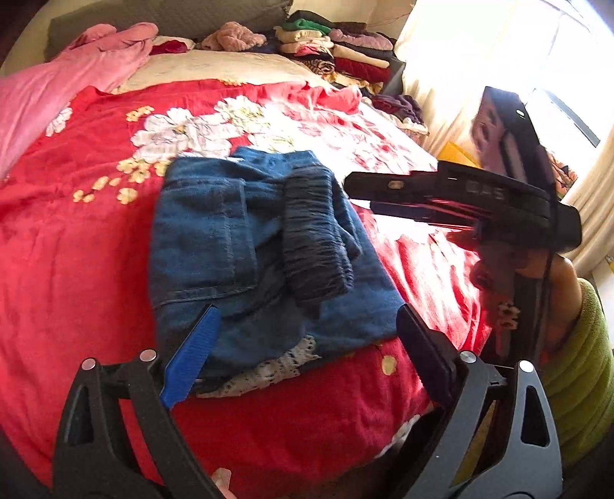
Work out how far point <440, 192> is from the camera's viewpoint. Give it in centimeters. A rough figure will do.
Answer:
About 9 cm
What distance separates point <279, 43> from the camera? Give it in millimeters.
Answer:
About 1304 mm
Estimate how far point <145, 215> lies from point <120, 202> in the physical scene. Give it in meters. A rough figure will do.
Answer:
About 0.04 m
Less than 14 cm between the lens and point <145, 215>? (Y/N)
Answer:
N
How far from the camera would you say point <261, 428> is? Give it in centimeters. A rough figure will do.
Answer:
About 12 cm
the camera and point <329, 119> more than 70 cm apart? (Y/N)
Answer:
N
